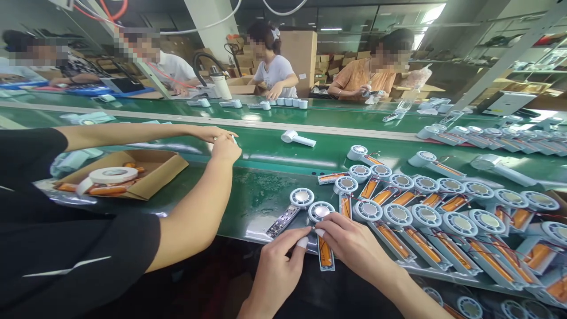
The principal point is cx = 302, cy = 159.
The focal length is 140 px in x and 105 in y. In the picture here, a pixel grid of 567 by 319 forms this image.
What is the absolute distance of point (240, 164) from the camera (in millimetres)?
509

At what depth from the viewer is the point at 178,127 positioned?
0.497 meters

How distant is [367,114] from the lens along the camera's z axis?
114.8cm

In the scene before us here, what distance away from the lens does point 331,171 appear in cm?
48.6

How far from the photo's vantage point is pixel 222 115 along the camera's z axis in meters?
1.268

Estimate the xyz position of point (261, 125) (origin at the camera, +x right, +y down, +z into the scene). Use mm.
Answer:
(-228, -250, 772)

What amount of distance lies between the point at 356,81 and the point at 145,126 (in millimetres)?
1225

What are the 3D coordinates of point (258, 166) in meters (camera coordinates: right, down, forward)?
(-0.156, 0.033, 0.500)

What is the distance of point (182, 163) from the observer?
1.566ft

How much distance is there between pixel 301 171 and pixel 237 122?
526 millimetres

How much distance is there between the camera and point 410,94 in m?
0.928

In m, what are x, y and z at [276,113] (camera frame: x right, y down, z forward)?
(-0.197, -0.457, 1.061)

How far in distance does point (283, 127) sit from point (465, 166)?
2.597ft

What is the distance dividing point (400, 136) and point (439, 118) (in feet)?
1.800

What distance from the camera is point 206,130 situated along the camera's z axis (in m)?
0.526

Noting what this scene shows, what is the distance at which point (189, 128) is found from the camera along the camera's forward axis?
51.0 centimetres
